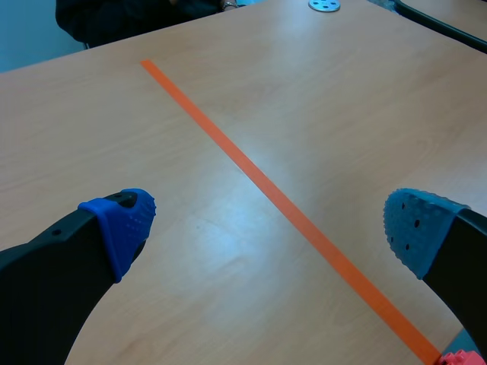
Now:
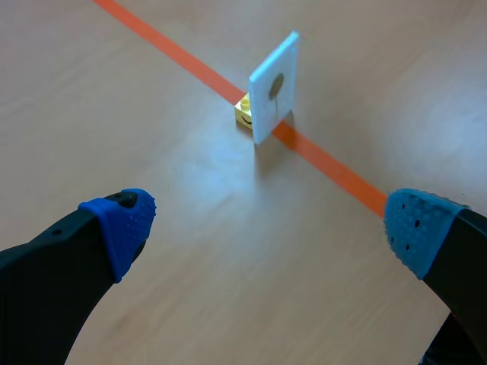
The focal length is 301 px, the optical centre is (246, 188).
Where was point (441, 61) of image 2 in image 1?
[428, 177]
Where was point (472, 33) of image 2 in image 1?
[454, 159]
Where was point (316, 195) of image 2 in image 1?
[310, 270]
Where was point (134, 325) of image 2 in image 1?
[139, 354]
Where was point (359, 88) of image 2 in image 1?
[358, 187]
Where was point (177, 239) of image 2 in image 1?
[189, 286]
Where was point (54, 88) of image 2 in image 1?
[116, 146]
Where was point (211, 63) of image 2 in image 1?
[242, 148]
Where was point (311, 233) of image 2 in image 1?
[302, 301]
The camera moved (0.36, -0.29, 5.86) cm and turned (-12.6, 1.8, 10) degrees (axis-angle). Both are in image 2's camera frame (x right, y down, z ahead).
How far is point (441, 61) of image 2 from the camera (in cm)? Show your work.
Same point in image 1: (428, 177)
Lens distortion: small
With the camera's turn undone = (428, 177) rotated by (12.6, -1.8, -10) degrees = (412, 78)
Disparity in x = 412 − 441 = -29 px
Pixels from centre = 412 − 246 = 166 px
Depth = (focal length × move right − pixels from centre × move ahead) ÷ disparity = (301 × 0.36 − 166 × 5.86) ÷ (-29) = (108.36 − 972.76) ÷ (-29) = -864.4 ÷ (-29) = 29.8 cm
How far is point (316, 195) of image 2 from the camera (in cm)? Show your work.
Same point in image 1: (310, 270)
Lens distortion: small
With the camera's turn undone = (310, 270) rotated by (12.6, -1.8, -10) degrees = (306, 191)
Disparity in x = 306 − 316 = -10 px
Pixels from centre = 306 − 246 = 60 px
Depth = (focal length × move right − pixels from centre × move ahead) ÷ disparity = (301 × 0.36 − 60 × 5.86) ÷ (-10) = (108.36 − 351.6) ÷ (-10) = -243.24 ÷ (-10) = 24.3 cm
